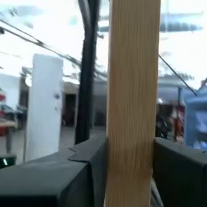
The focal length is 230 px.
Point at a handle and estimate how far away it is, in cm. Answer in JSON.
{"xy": [132, 106], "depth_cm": 10.1}
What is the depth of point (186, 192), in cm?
7.2
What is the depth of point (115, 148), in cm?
10.2
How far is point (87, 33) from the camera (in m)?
0.68
